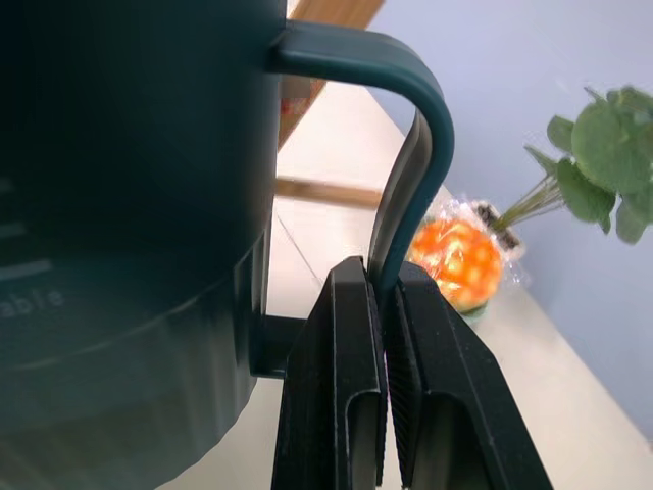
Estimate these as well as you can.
The distance from the camera to the spot at pixel (489,208) is 45 cm.
The distance from the camera to the spot at pixel (424,126) is 6 cm.
The distance from the camera to the spot at pixel (303,28) is 6 cm.
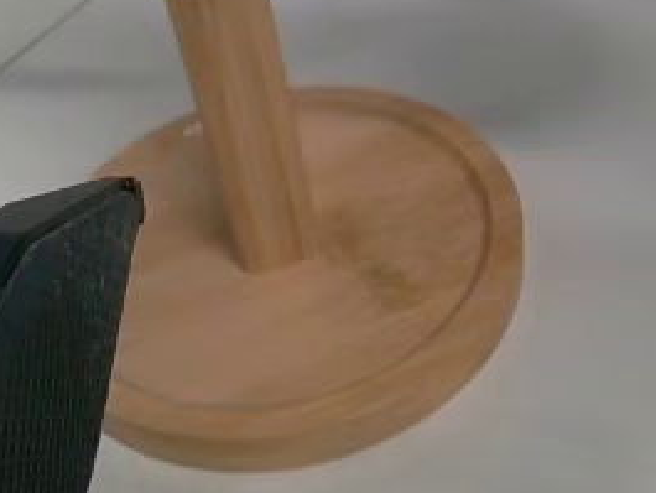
The distance from the camera to the spot at pixel (107,209) is 9 cm.
The distance from the camera to the spot at pixel (246,271) is 25 cm.
The distance from the camera to the spot at pixel (372,162) is 27 cm.
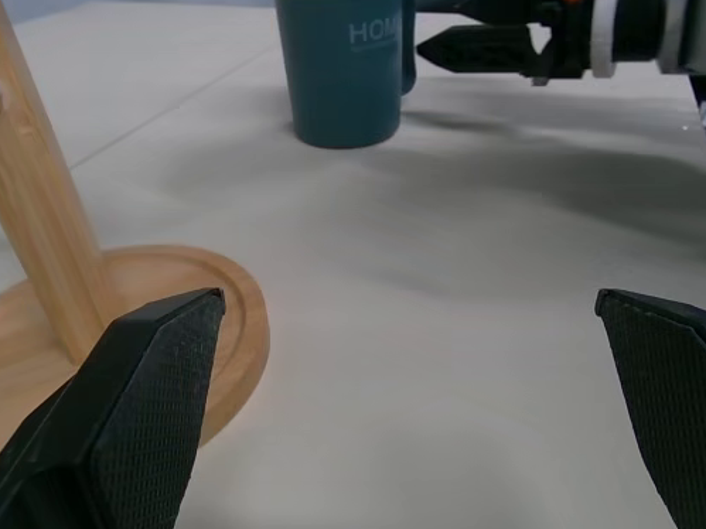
The distance from the camera to the spot at pixel (316,109) is 35 cm.
The distance from the camera to the spot at pixel (518,262) is 26 cm.
The distance from the camera to the spot at pixel (34,108) is 16 cm.
